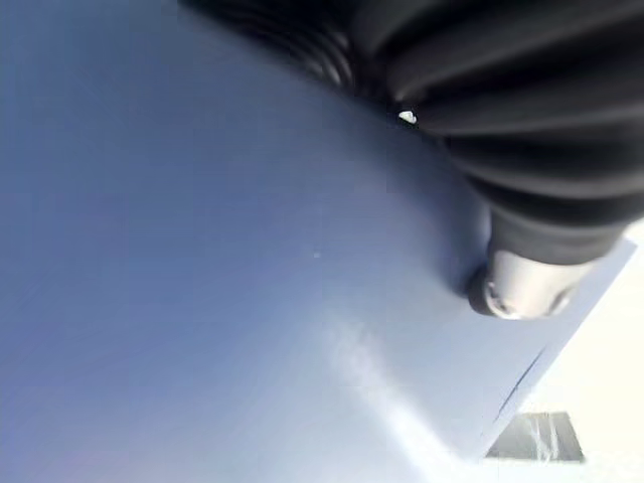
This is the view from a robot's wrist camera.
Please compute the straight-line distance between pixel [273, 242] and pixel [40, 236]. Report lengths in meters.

0.051 m

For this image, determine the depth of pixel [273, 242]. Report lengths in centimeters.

8.4 cm

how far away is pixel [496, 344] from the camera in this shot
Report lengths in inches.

4.5 in

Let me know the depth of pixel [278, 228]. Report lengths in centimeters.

8.4 cm

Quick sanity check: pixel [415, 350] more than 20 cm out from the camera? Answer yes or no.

no

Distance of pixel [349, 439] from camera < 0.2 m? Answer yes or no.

yes

